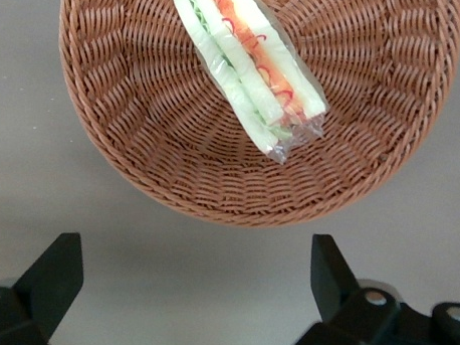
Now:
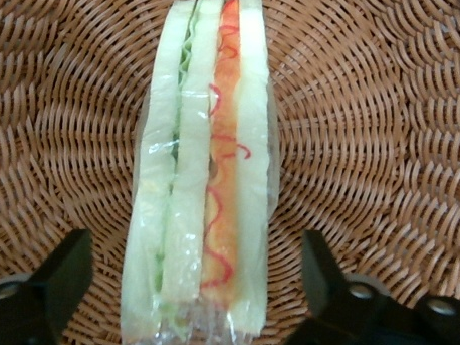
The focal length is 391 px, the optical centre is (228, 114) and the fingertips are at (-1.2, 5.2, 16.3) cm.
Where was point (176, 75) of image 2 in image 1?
[202, 28]
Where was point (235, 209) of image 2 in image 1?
[275, 65]
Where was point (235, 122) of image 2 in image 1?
[247, 27]
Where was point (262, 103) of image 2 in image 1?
[254, 7]
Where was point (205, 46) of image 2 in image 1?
[205, 2]
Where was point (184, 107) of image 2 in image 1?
[218, 39]
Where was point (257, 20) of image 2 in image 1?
out of view
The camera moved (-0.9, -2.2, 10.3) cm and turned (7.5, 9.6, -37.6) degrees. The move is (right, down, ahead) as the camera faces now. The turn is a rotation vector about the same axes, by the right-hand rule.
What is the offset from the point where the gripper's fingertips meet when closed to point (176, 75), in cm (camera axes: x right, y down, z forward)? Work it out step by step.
Same point in image 1: (202, 28)
Lens distortion: small
Without the rotation = (202, 28) rotated by (-7.5, -9.6, 37.6) degrees = (183, 58)
Disparity in y = 58 - 75 = -17 px
Pixels from centre = 58 - 114 = -56 px
Depth = (focal length × move down - pixels from centre × move ahead) / disparity = (391 × (-2.2) - (-56) × 10.3) / (-17) = (-860.2 - (-576.8)) / (-17) = -283.4 / (-17) = 16.7 cm
Right of the camera = (x - centre x) × depth / focal length = (176 - 228) × 16.7 / 391 = -2.2 cm
Down from the camera = (y - centre y) × depth / focal length = (75 - 114) × 16.7 / 391 = -1.7 cm
Offset = (right, down, depth) - fingertips = (-2.2, -1.7, 16.7) - (-1.2, 5.2, 16.3) = (-1.0, -6.9, 0.4) cm
Between the fingers? no
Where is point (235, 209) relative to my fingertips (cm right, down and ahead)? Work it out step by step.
Same point in image 1: (275, 65)
Lens distortion: small
Without the rotation = (275, 65) rotated by (-7.5, -9.6, 37.6) degrees = (217, 131)
Disparity in y = 131 - 209 = -78 px
Pixels from centre = 131 - 114 = 17 px
Depth = (focal length × move down - pixels from centre × move ahead) / disparity = (391 × (-2.2) - 17 × 10.3) / (-78) = (-860.2 - 175.1) / (-78) = -1035.3 / (-78) = 13.3 cm
Right of the camera = (x - centre x) × depth / focal length = (235 - 228) × 13.3 / 391 = 0.2 cm
Down from the camera = (y - centre y) × depth / focal length = (209 - 114) × 13.3 / 391 = 3.2 cm
Offset = (right, down, depth) - fingertips = (0.2, 3.2, 13.3) - (-1.2, 5.2, 16.3) = (1.4, -2.0, -3.0) cm
Between the fingers? no
